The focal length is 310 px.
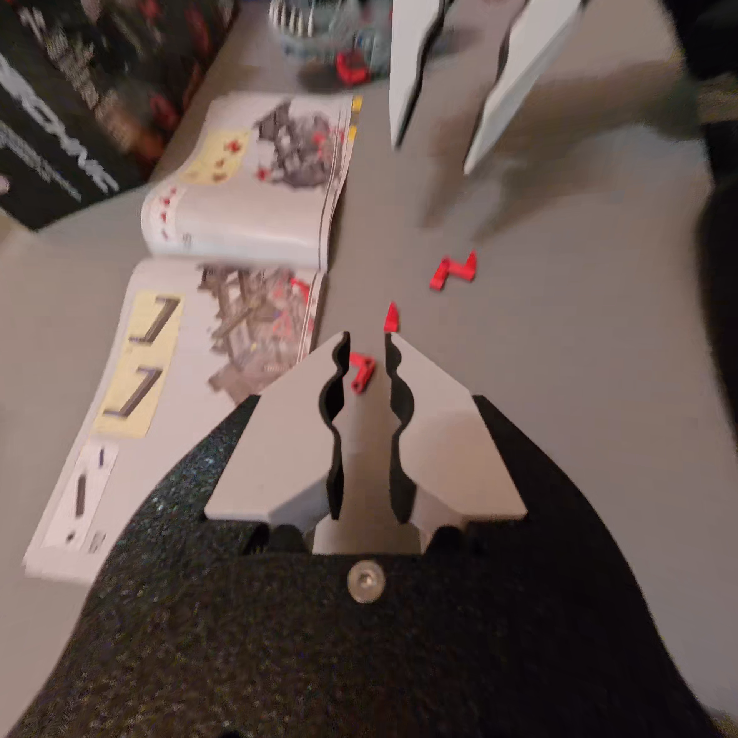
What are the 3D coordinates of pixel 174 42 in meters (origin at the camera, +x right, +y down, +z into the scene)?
(-0.162, -0.272, 0.258)

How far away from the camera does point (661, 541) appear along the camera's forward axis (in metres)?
0.15

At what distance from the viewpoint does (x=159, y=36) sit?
0.24m

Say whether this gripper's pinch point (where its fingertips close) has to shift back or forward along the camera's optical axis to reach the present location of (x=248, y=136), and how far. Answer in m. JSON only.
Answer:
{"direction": "forward", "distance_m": 0.115}

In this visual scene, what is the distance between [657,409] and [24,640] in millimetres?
349

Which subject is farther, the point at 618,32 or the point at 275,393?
the point at 618,32

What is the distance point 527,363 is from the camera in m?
0.19

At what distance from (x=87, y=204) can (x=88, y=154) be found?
40mm

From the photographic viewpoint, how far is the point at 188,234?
0.21 metres

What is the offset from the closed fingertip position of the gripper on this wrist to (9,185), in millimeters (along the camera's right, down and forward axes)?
(-245, -110, 58)

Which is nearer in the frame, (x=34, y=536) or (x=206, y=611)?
(x=206, y=611)

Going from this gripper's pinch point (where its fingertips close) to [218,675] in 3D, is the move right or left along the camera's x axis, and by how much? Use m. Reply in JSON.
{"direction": "left", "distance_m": 0.020}

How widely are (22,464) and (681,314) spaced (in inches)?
16.07

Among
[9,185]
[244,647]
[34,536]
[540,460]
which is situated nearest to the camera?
[244,647]

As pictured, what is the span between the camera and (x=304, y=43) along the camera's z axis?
245 millimetres

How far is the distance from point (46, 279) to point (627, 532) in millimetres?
396

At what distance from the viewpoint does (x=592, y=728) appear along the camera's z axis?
0.04 metres

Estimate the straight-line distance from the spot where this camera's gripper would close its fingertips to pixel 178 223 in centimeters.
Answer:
16.3

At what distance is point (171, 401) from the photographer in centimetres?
18.5

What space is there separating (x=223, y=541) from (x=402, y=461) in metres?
0.04

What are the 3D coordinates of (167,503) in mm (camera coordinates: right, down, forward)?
(-42, 28, 65)

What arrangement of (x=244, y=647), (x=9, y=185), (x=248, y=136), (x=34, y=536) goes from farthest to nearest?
1. (x=248, y=136)
2. (x=9, y=185)
3. (x=34, y=536)
4. (x=244, y=647)

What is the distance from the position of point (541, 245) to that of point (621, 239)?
0.06 m

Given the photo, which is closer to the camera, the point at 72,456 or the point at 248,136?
the point at 72,456

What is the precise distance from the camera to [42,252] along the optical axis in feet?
0.76

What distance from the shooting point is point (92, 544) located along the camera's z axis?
161 millimetres

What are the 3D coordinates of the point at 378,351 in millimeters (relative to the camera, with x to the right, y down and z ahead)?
(6, -11, 196)
